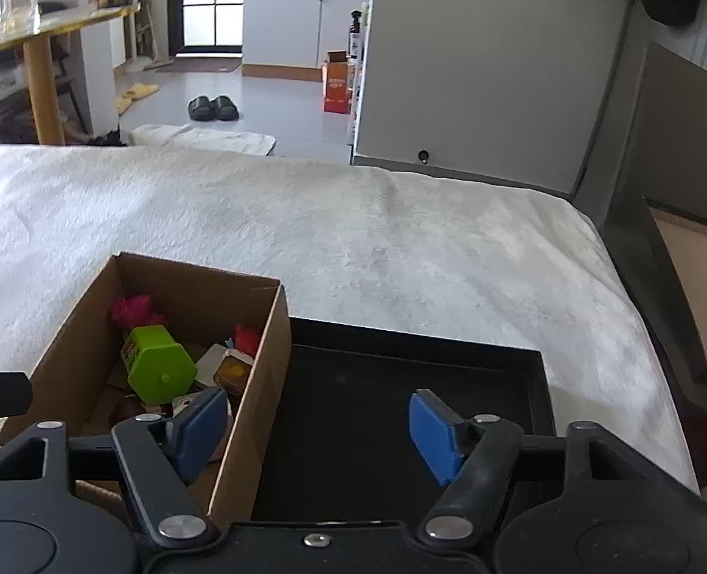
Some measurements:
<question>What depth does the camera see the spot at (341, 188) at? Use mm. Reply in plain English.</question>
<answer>The spot at (341, 188) sits 674 mm from the camera.</answer>
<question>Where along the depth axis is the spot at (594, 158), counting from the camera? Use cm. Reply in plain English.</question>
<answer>Looking through the camera, the spot at (594, 158) is about 153.0 cm away.</answer>
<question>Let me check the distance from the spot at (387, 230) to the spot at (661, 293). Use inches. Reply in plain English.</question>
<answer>A string stretched from the spot at (387, 230) to the spot at (661, 293) would measure 16.8 in.</answer>
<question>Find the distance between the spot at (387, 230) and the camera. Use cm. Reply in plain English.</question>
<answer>The spot at (387, 230) appears at a camera distance of 60.3 cm.</answer>
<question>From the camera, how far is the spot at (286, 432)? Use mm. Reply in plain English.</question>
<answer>Looking through the camera, the spot at (286, 432) is about 349 mm away.</answer>
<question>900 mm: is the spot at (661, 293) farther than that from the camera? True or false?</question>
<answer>false</answer>
